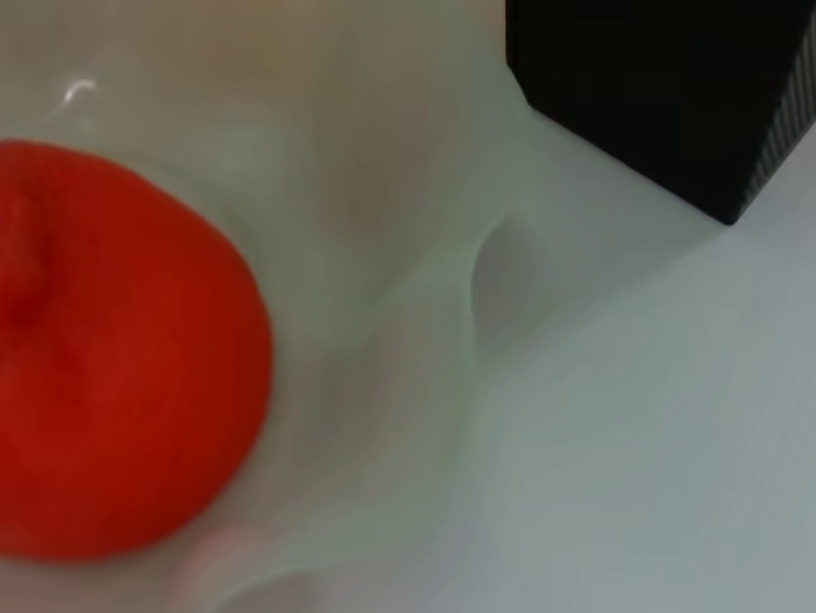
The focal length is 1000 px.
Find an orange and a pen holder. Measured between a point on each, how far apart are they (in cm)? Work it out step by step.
Orange: pixel (108, 347), depth ≈ 18.8 cm
Pen holder: pixel (686, 85), depth ≈ 21.7 cm
Offset across the image ≈ 12.6 cm
Depth offset = 21.7 − 18.8 = 2.9 cm
Distance = √(offset across the image² + depth offset²) = √(12.6² + 2.9²) = 12.9 cm
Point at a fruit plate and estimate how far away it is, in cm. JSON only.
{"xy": [407, 331], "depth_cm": 21.0}
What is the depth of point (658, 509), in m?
0.229
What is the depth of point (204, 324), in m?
0.204
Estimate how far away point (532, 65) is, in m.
0.248
